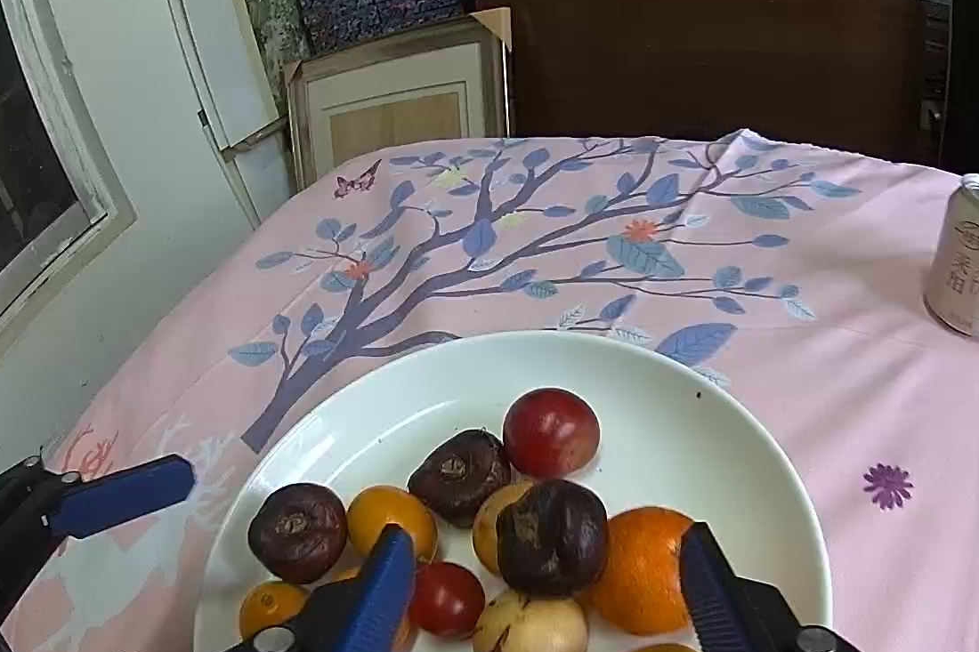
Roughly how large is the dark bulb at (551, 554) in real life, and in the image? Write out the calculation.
Real size ≈ 3.8 cm
Edge pixels: (551, 479), (551, 598)
Apparent size = 598 - 479 = 119 px
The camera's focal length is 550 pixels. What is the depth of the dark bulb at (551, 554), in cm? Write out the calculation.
Depth = focal length × real size / apparent size = 550 × 3.8 / 119 = 17.6 cm
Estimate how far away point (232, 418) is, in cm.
32.2
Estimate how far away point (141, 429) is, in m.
0.323
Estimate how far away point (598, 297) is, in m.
0.348
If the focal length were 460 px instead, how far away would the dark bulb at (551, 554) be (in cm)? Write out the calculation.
Depth = focal length × real size / apparent size = 460 × 3.8 / 119 = 14.7 cm
